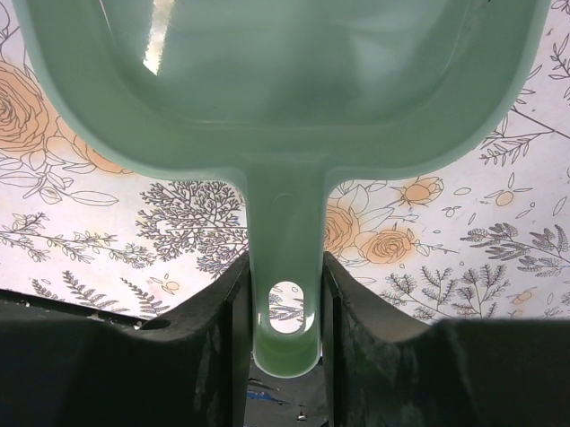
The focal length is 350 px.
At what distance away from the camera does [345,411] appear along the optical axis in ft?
0.30

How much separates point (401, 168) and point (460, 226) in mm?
104

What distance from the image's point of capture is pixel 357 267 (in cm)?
20.5

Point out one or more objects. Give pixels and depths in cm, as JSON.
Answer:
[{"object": "pan", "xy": [285, 79], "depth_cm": 12.5}]

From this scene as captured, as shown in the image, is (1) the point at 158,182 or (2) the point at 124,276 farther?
(2) the point at 124,276

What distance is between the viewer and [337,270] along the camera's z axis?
11.8cm

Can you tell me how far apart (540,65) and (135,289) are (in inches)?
8.85

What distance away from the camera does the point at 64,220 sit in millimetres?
169

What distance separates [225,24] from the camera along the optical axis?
0.386 feet

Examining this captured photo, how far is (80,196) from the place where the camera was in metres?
0.16

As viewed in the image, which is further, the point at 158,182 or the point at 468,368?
the point at 158,182

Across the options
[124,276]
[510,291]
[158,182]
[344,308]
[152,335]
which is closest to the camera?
[152,335]

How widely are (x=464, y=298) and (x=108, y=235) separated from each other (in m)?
0.22

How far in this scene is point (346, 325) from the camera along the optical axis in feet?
0.28

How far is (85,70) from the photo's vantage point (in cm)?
10.8

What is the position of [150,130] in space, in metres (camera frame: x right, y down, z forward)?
(-0.046, -0.028, 0.120)

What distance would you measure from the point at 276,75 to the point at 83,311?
0.18 m

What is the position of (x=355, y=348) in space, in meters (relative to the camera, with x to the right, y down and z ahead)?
(0.015, 0.029, 0.074)
